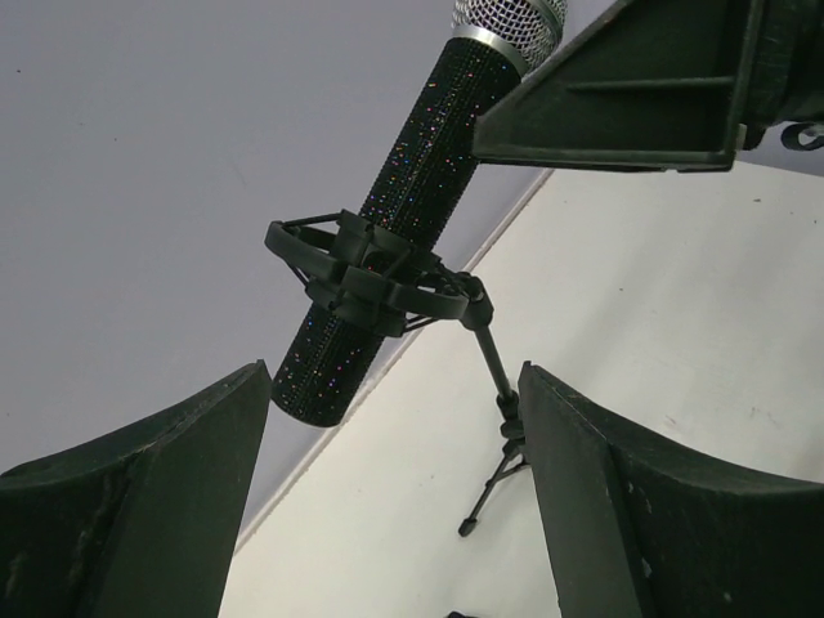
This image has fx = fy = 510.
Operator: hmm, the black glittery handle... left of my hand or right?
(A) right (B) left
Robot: A
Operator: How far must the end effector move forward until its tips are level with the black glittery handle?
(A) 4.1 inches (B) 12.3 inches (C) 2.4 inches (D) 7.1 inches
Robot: A
